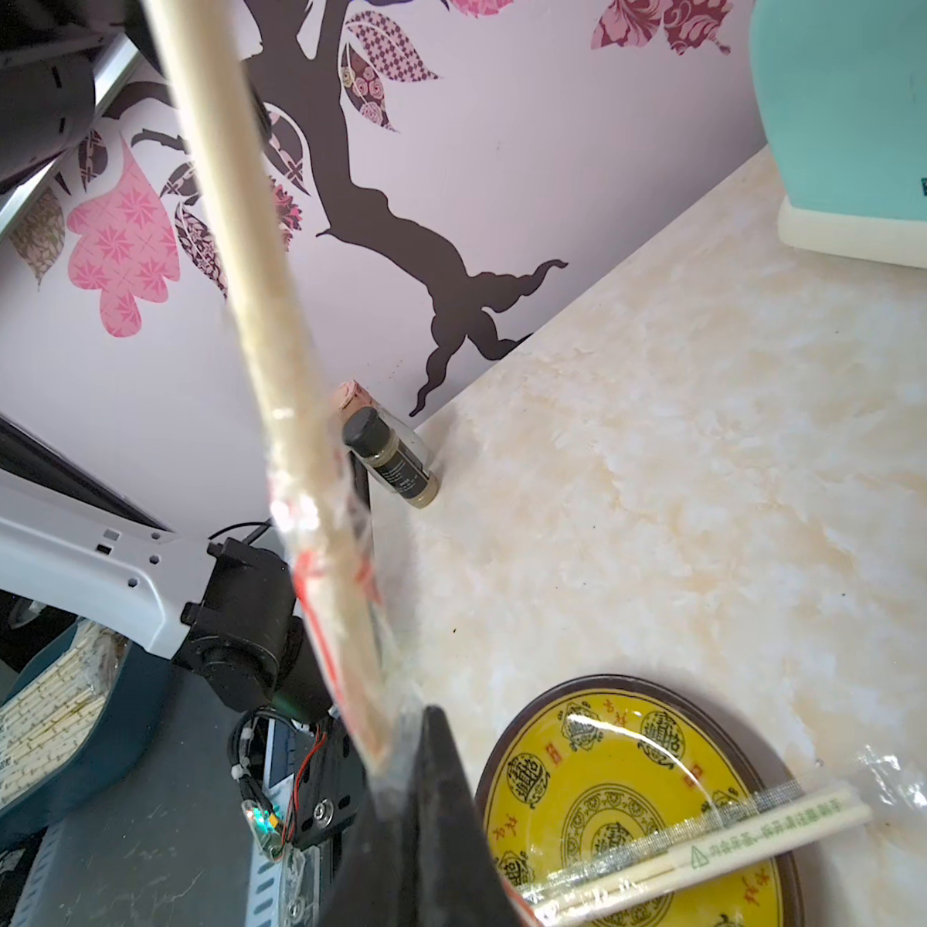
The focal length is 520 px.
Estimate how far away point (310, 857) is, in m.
0.35
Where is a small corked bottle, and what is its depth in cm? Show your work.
Position in the image: (371, 439)
Opposite edges: (350, 416), (431, 499)
Span in the image = sqrt((431 - 350)**2 + (499 - 416)**2) = 116 px
Real span ~ 11.1 cm
Depth = focal length * real span / span in the image = 520 * 11.1 / 116 = 49.8 cm
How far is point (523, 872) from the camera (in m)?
0.27
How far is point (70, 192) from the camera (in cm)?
50.9
